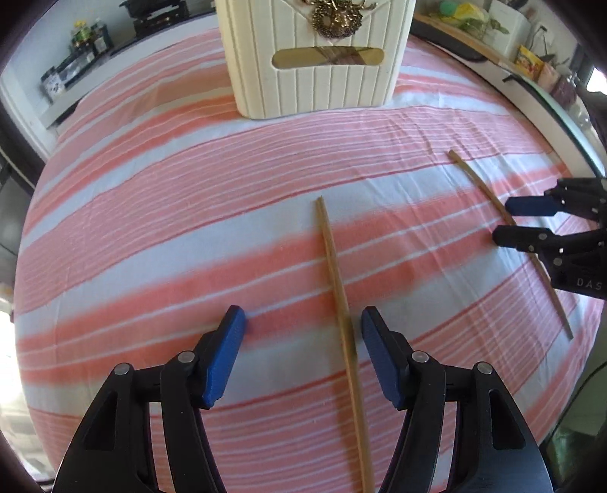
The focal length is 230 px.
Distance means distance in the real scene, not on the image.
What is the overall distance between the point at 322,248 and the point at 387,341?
0.220 feet

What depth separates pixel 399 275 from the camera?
128mm

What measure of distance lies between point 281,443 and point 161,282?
0.117 metres

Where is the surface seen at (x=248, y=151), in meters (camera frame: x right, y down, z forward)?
(-0.041, -0.077, 0.165)

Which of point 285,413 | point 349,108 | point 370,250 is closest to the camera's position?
point 285,413

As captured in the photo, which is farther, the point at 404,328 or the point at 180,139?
the point at 180,139

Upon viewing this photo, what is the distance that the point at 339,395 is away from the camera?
104 millimetres

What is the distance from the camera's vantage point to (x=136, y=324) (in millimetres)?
115

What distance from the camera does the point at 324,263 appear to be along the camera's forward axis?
0.132 metres

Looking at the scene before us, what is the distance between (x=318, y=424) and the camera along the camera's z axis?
3.83 inches

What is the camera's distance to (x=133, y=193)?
153mm

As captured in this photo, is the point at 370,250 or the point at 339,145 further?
the point at 339,145

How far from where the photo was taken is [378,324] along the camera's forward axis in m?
0.096

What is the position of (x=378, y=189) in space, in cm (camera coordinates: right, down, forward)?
(5.3, -4.2, 15.2)

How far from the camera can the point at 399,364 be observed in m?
0.070

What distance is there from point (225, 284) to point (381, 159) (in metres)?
0.143

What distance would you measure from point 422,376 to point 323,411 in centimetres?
6.3

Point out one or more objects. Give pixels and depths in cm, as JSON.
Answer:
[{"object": "striped cloth", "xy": [152, 212], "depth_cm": 14.6}]
